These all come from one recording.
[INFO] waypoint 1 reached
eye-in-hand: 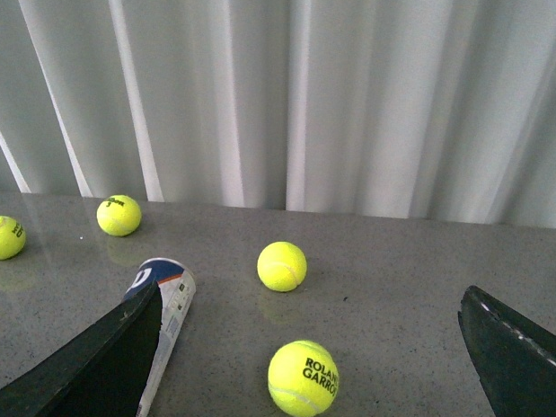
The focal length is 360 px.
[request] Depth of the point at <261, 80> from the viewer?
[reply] around 58.9 centimetres
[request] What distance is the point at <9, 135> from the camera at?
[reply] around 67.4 centimetres
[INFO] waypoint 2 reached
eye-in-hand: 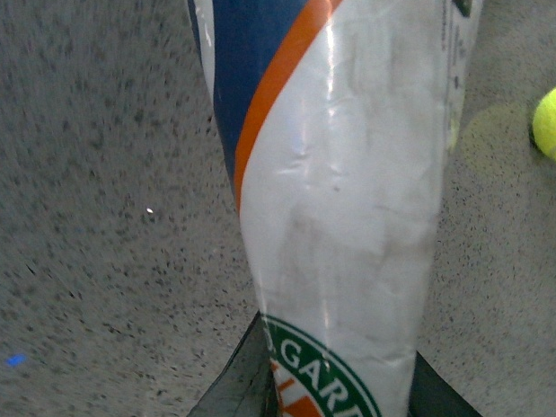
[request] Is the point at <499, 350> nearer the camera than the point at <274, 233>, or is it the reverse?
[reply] the point at <274, 233>
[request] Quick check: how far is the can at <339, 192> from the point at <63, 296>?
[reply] around 13.2 centimetres
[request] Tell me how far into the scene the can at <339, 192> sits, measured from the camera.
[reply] around 6.0 centimetres
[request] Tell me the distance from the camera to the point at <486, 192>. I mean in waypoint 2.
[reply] around 25.8 centimetres
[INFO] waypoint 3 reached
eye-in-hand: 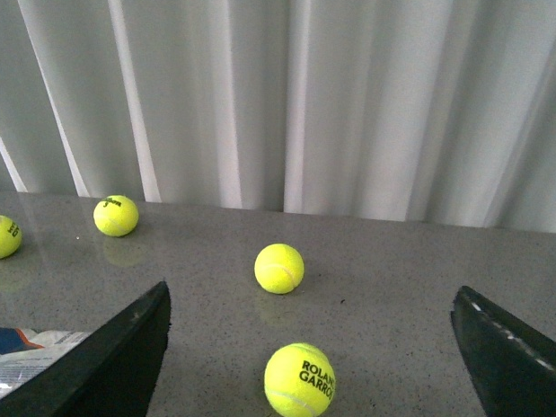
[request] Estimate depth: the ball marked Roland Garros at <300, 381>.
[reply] around 30.3 centimetres
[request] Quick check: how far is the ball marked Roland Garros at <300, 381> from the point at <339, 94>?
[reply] around 44.7 centimetres
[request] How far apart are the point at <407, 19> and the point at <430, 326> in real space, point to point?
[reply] around 42.7 centimetres
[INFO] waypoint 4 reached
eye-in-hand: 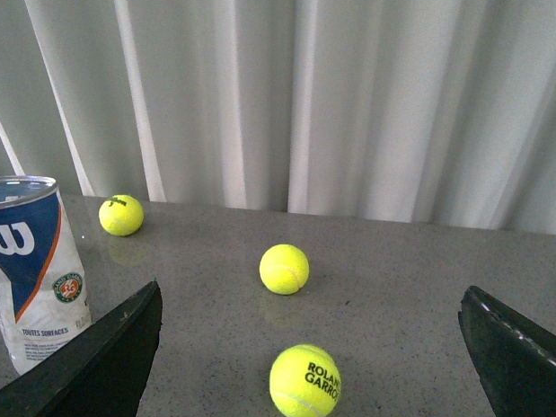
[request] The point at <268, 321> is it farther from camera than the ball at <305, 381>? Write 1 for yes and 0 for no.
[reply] 1
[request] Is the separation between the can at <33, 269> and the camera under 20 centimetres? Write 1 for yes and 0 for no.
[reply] 0
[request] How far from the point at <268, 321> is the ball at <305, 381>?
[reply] around 15.1 centimetres
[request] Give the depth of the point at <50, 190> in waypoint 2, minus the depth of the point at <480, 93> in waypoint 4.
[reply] -43.2 centimetres
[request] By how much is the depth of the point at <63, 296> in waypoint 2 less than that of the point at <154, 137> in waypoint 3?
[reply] 50.0 centimetres
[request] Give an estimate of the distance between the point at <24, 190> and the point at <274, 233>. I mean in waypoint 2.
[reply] around 12.5 centimetres
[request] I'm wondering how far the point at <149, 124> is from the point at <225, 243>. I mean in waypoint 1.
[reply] around 24.9 centimetres
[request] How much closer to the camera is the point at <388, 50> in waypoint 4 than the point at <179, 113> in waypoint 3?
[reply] 9.3 centimetres
